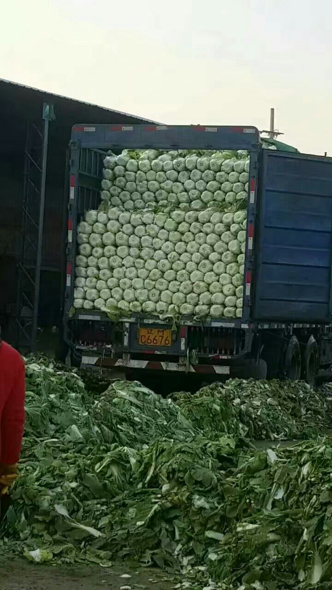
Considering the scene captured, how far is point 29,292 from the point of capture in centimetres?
2631

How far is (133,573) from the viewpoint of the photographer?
6.75m

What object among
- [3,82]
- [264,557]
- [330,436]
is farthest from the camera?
[3,82]

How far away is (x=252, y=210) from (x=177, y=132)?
1.63 metres

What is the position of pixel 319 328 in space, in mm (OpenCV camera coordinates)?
(2728, 601, 19234)

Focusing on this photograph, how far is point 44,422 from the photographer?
998 centimetres

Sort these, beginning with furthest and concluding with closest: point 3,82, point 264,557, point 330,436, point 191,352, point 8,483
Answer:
point 3,82 → point 191,352 → point 330,436 → point 264,557 → point 8,483

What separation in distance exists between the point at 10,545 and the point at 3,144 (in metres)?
18.2

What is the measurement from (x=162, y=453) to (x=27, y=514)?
1185mm

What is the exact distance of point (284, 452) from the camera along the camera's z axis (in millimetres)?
8055

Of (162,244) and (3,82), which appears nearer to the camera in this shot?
(162,244)

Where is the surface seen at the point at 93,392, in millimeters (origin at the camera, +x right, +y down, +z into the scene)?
(-951, 1272, 14203)

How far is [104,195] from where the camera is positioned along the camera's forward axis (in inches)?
666

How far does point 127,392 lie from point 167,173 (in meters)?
5.52

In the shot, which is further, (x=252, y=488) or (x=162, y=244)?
(x=162, y=244)

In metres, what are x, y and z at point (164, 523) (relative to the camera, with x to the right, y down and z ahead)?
(-0.01, 1.53, 7.27)

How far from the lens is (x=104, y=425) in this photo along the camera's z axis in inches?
415

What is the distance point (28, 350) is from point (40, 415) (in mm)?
12300

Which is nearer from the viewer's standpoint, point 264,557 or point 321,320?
point 264,557

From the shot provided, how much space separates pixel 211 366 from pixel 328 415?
194 centimetres

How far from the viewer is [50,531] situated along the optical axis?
23.9 ft

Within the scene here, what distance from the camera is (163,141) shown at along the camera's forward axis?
16.2m

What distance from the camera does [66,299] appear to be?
16.6 m
